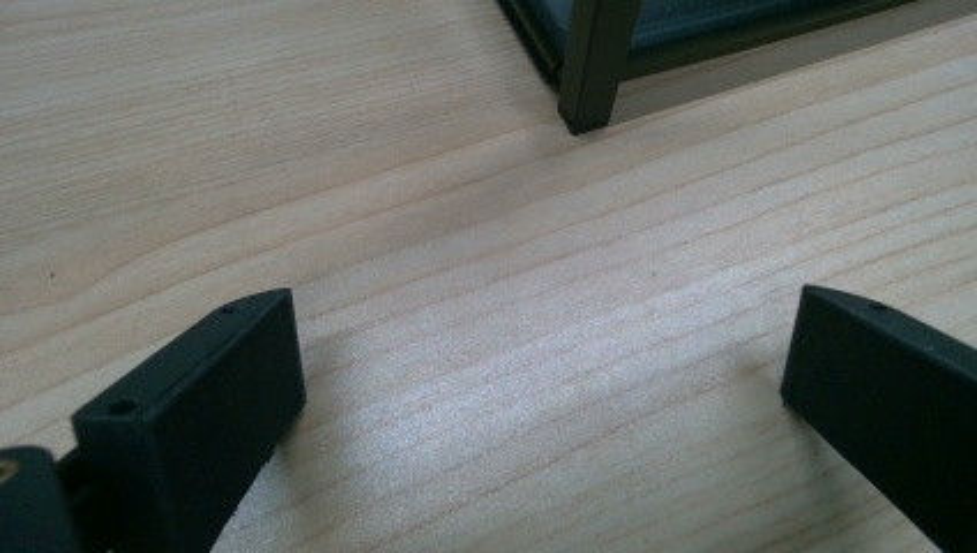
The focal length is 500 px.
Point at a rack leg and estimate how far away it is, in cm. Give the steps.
Location: (593, 63)
Endpoints: (562, 59), (625, 71)
Size in pixels = √((625 − 562)² + (71 − 59)²) = 64 px
True size ≈ 1.2 cm
Depth = focal length × true size ÷ size in pixels = 500 × 1.2 ÷ 64 = 9.4 cm
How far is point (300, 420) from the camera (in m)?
0.08
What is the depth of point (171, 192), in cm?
9.8
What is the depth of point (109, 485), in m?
0.04
